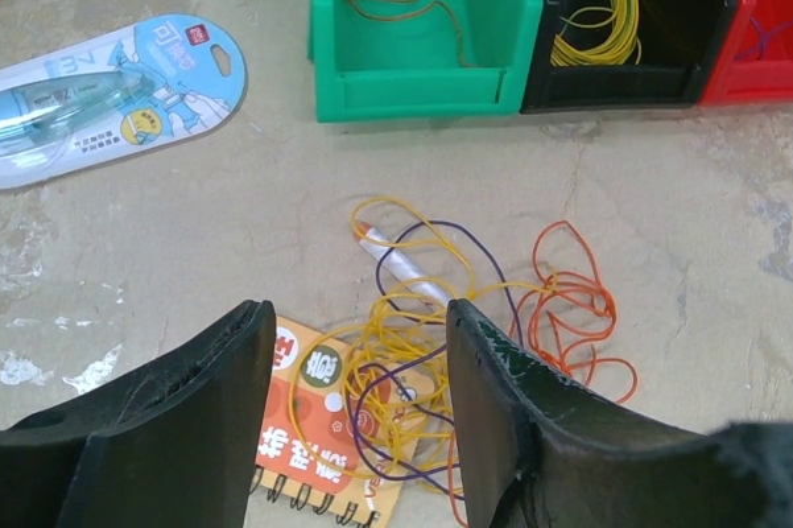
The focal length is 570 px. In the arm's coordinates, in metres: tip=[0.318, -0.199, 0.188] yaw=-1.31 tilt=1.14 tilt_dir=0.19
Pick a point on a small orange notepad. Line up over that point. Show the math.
Small orange notepad: pixel (318, 424)
Going straight down, the gripper lands at: (323, 354)
Error right in the image ~ -0.002 m
Error up in the image ~ -0.035 m
Image right, in the arm's axes = (cos(yaw), sin(yaw)) = (cos(-1.31), sin(-1.31)) = (0.258, -0.966)
Image up, in the arm's axes = (-sin(yaw), cos(yaw)) = (0.966, 0.258)
Move = error right * image right + error up * image up = -0.002 * (0.258, -0.966) + (-0.035) * (0.966, 0.258) = (-0.034, -0.007) m
New position = tip + move = (0.318, -0.199) + (-0.034, -0.007) = (0.284, -0.206) m
Distance to move = sqrt((-0.034)**2 + (-0.007)**2) = 0.035 m
Lined up before the move (within 0.02 m)? 0.035 >= 0.02, so no
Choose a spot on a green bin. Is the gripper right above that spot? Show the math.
Green bin: pixel (414, 85)
Going straight down, the gripper lands at: (323, 354)
Error right in the image ~ 0.042 m
Error up in the image ~ 0.143 m
Image right, in the arm's axes = (cos(yaw), sin(yaw)) = (cos(-1.31), sin(-1.31)) = (0.258, -0.966)
Image up, in the arm's axes = (-sin(yaw), cos(yaw)) = (0.966, 0.258)
Move = error right * image right + error up * image up = 0.042 * (0.258, -0.966) + 0.143 * (0.966, 0.258) = (0.149, -0.004) m
New position = tip + move = (0.318, -0.199) + (0.149, -0.004) = (0.467, -0.203) m
Distance to move = sqrt(0.149**2 + (-0.004)**2) = 0.149 m
Lined up (within 0.02 m)? 0.149 >= 0.02, so no
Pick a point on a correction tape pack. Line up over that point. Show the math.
Correction tape pack: pixel (83, 99)
Going straight down, the gripper lands at: (323, 354)
Error right in the image ~ -0.136 m
Error up in the image ~ 0.133 m
Image right, in the arm's axes = (cos(yaw), sin(yaw)) = (cos(-1.31), sin(-1.31)) = (0.258, -0.966)
Image up, in the arm's axes = (-sin(yaw), cos(yaw)) = (0.966, 0.258)
Move = error right * image right + error up * image up = -0.136 * (0.258, -0.966) + 0.133 * (0.966, 0.258) = (0.093, 0.166) m
New position = tip + move = (0.318, -0.199) + (0.093, 0.166) = (0.411, -0.033) m
Distance to move = sqrt(0.093**2 + 0.166**2) = 0.190 m
Lined up before the move (within 0.02 m)? 0.190 >= 0.02, so no
